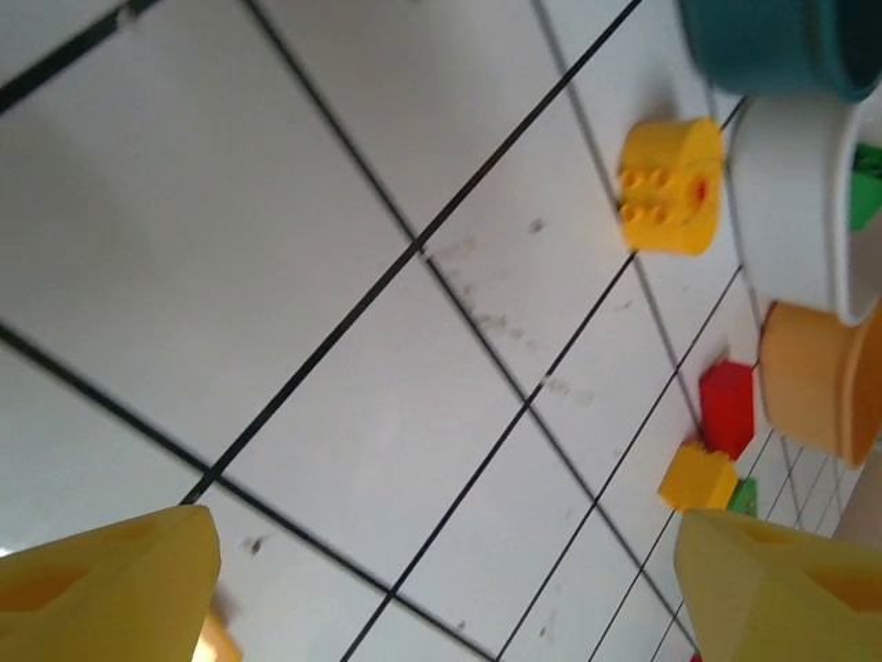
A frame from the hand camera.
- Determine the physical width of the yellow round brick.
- about 5.0 cm
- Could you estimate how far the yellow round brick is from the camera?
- about 24.0 cm
